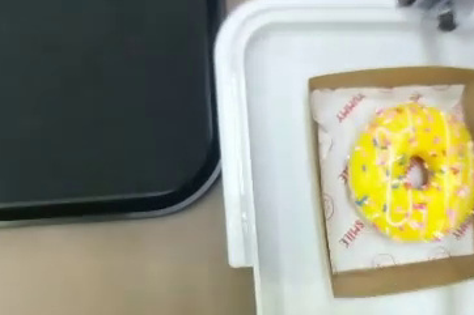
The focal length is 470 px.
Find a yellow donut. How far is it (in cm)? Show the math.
Location: (406, 133)
Edge pixels: (415, 103), (415, 241)
Size in pixels = 241 − 103 = 138 px
Real size ≈ 9.0 cm
Distance = focal length × real size ÷ size in pixels = 470 × 9.0 ÷ 138 = 30.7 cm
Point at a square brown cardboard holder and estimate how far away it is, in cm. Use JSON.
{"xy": [377, 281], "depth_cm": 31.1}
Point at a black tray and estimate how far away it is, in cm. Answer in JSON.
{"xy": [70, 11], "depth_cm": 31.0}
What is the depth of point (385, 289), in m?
0.303
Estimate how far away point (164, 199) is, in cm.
31.5
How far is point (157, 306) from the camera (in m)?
0.315
